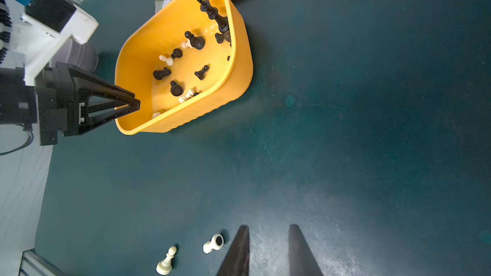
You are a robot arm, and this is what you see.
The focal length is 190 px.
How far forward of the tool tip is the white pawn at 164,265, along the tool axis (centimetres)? Around 11.0 centimetres forward.
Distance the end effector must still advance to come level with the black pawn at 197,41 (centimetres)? It's 29.2 centimetres.
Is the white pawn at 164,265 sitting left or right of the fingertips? From what I can see, left.
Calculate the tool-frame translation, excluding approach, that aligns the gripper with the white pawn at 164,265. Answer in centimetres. Move the gripper 14.9 centimetres left and 21.5 centimetres down.
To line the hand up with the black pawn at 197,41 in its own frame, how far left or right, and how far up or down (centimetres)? The in-plane displacement from the gripper axis to the black pawn at 197,41 amounts to 11.5 centimetres left and 6.7 centimetres up.
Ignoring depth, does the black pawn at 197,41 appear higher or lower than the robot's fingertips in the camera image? In the camera image, the black pawn at 197,41 appears higher than the robot's fingertips.
